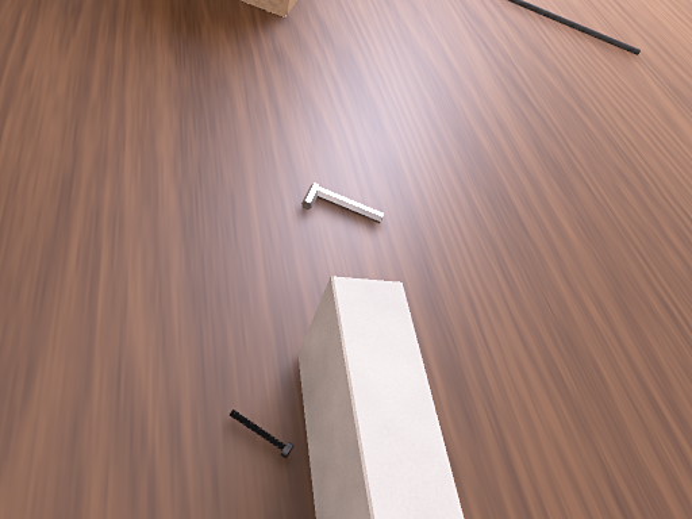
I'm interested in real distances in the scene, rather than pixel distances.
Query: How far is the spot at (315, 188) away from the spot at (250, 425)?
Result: Approx. 14.3 cm.
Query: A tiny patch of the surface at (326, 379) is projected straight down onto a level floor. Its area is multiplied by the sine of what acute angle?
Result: Approx. 0°.
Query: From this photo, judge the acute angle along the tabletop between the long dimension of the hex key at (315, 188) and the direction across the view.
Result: Approx. 15°.
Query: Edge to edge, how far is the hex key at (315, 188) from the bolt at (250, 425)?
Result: Approx. 12.5 cm.
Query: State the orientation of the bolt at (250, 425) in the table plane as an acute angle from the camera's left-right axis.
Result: Approx. 28°.
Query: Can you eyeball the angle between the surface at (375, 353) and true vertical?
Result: Approx. 90°.
